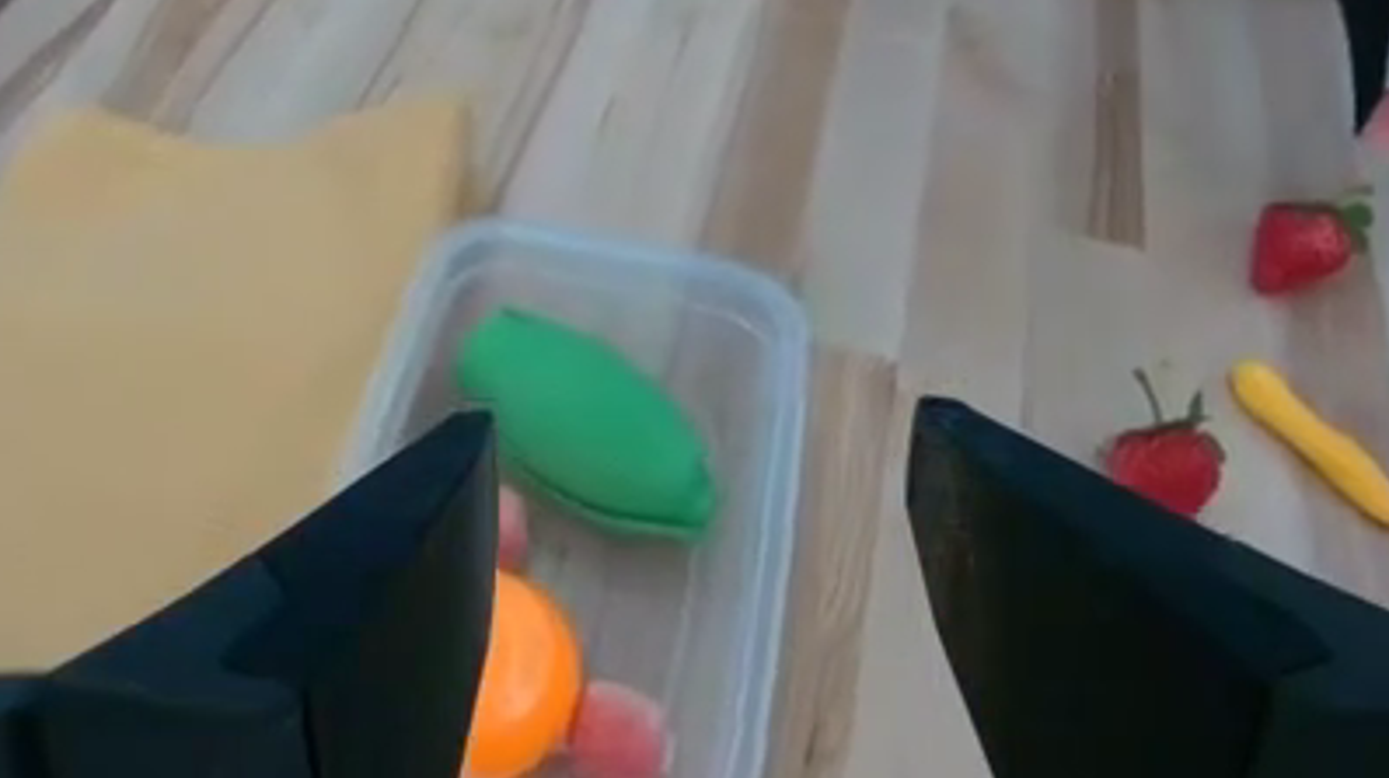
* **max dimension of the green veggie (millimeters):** 89
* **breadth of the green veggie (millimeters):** 48
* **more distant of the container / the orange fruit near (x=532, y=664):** container
